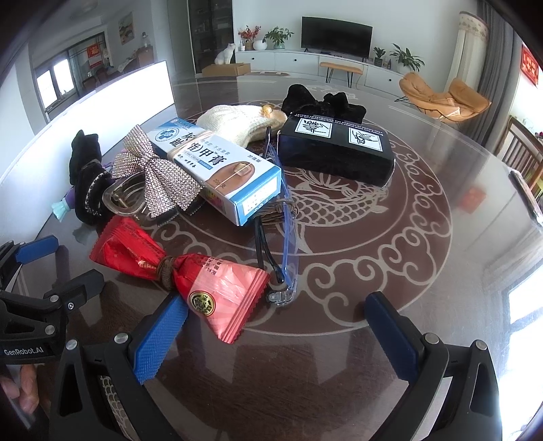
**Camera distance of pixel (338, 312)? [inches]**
~4.3 inches.

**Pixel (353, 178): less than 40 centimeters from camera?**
Yes.

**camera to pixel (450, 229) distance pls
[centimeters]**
~14.4 centimeters.

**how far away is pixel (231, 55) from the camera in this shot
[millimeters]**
~2104 millimeters.

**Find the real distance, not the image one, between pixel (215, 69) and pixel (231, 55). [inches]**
~13.6 inches.

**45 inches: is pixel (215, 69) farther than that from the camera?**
Yes.

